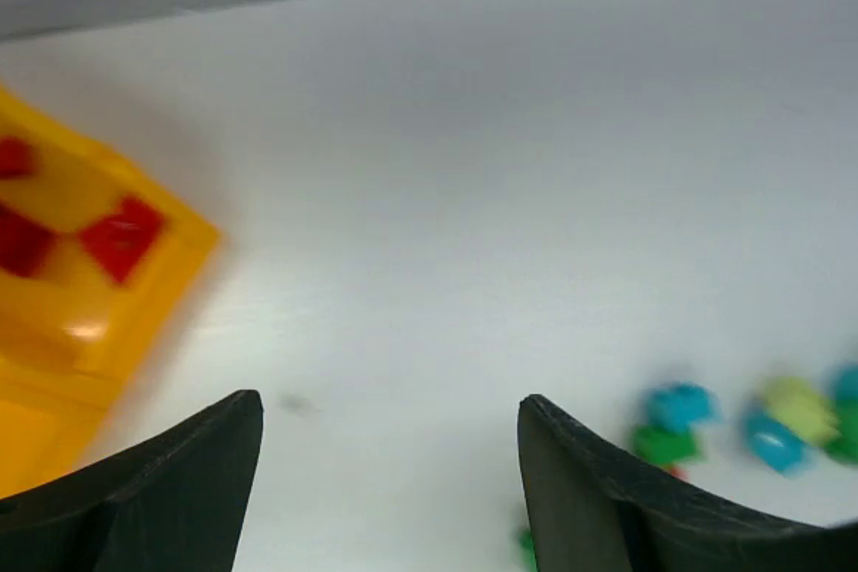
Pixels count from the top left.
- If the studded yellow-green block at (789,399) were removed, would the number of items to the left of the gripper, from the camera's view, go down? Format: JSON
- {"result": "no"}
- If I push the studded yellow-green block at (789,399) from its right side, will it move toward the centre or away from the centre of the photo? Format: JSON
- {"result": "toward the centre"}
